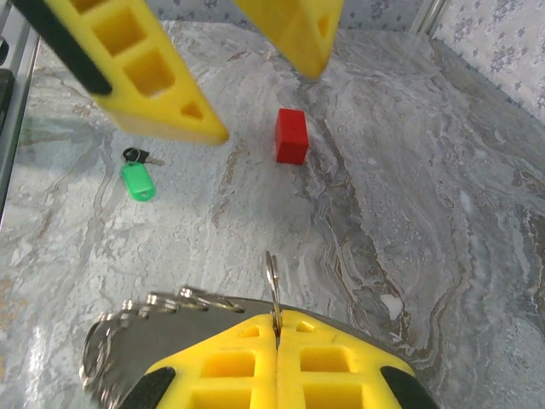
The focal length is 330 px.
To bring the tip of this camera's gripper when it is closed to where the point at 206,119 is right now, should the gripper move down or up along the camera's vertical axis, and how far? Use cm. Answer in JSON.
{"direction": "up", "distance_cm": 6.1}

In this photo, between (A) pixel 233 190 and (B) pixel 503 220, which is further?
(B) pixel 503 220

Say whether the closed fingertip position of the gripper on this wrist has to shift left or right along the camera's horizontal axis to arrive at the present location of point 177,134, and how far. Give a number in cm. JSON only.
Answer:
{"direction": "left", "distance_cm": 3.0}

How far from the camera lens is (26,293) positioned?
23.1 centimetres

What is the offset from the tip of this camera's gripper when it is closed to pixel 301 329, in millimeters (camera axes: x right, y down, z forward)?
(6, -5, -11)

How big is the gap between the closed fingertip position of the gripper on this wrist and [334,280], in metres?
0.196

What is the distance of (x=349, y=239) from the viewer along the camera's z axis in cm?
31.1

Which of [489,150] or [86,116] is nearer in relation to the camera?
[86,116]

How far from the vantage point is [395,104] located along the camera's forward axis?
488 mm

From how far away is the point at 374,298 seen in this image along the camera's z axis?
0.904ft

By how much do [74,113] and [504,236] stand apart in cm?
47.9

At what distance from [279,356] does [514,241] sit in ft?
1.238

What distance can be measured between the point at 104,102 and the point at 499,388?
31.2 centimetres

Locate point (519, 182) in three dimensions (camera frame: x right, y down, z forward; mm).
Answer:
(312, -28, 417)

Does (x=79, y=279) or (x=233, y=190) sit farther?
(x=233, y=190)

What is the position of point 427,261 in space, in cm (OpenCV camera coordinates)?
(14.4, 5.3, 31.1)

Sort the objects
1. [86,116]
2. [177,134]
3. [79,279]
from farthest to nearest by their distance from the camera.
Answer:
[86,116] > [79,279] > [177,134]

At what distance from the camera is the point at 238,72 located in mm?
470

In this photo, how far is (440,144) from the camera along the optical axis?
441 mm

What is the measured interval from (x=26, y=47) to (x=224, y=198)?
34.3 centimetres

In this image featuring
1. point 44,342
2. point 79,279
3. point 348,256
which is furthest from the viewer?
point 348,256

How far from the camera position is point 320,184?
0.352 metres

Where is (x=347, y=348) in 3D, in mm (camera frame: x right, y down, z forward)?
(16, 31, 70)

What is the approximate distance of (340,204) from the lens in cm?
33.8

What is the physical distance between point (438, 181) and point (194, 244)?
29.0 cm

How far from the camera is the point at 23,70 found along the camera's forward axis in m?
0.385

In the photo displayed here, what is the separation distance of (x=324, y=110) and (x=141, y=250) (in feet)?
0.974
